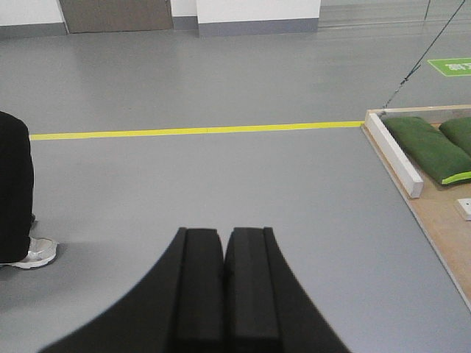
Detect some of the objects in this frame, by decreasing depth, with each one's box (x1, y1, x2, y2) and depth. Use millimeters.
green floor sign: [428, 57, 471, 76]; 2295 mm
wooden board: [368, 104, 471, 124]; 1698 mm
green bean bag: [439, 117, 471, 156]; 1557 mm
green bean bag: [383, 117, 471, 185]; 1367 mm
wooden board: [364, 113, 423, 198]; 1342 mm
wooden board: [363, 106, 471, 310]; 1199 mm

